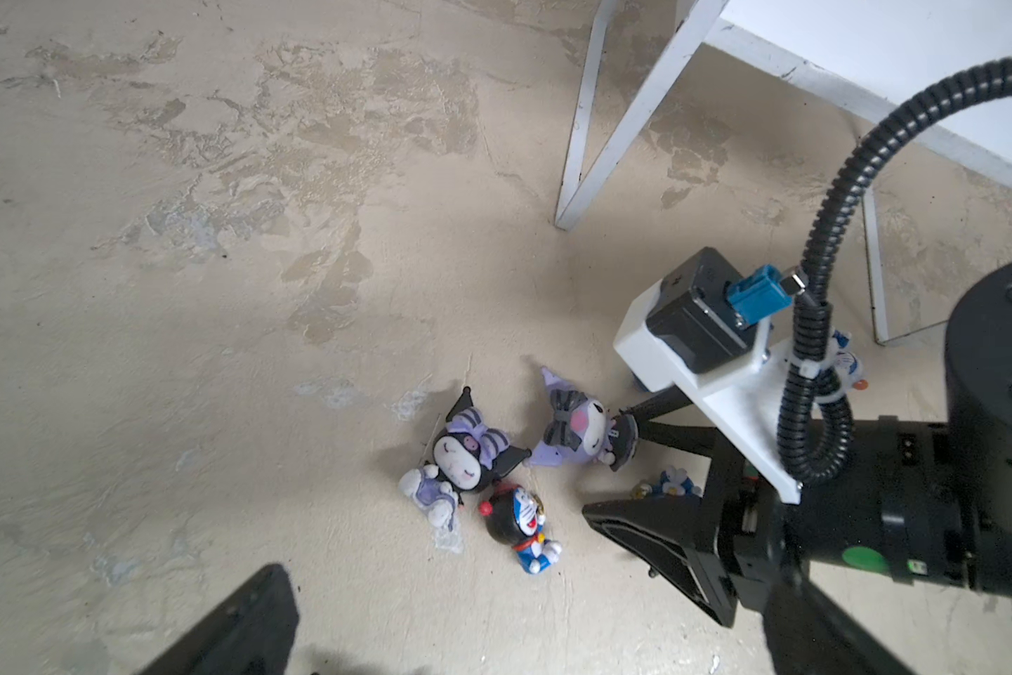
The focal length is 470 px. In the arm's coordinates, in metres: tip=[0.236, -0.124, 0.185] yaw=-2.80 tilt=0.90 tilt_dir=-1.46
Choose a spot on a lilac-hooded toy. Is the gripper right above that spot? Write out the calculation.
Lilac-hooded toy: at (583, 436)
Going straight down, the gripper lands at: (443, 563)
Offset right in the image ≈ 0.069 m
Offset up in the image ≈ 0.058 m
Image right, in the arm's axes = (cos(yaw), sin(yaw)) = (cos(-2.80), sin(-2.80)) = (-0.942, -0.335)
Image up, in the arm's axes = (-sin(yaw), cos(yaw)) = (0.335, -0.942)
Move = offset right × image right + offset up × image up = 0.069 × (-0.942, -0.335) + 0.058 × (0.335, -0.942) = (-0.046, -0.078) m
Goal = tip + move = (0.236, -0.124) + (-0.046, -0.078) = (0.190, -0.202) m
Distance to move = √((-0.046)² + (-0.078)²) = 0.091 m
Lined up (within 0.02 m)? 0.091 ≥ 0.02, so no
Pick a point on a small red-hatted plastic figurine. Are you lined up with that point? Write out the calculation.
Small red-hatted plastic figurine: at (513, 509)
Going straight down, the gripper lands at: (443, 563)
Offset right in the image ≈ 0.031 m
Offset up in the image ≈ 0.023 m
Image right, in the arm's axes = (cos(yaw), sin(yaw)) = (cos(-2.80), sin(-2.80)) = (-0.942, -0.335)
Image up, in the arm's axes = (-sin(yaw), cos(yaw)) = (0.335, -0.942)
Move = offset right × image right + offset up × image up = 0.031 × (-0.942, -0.335) + 0.023 × (0.335, -0.942) = (-0.021, -0.032) m
Goal = tip + move = (0.236, -0.124) + (-0.021, -0.032) = (0.215, -0.156) m
Distance to move = √((-0.021)² + (-0.032)²) = 0.038 m
Lined up (within 0.02 m)? 0.038 ≥ 0.02, so no
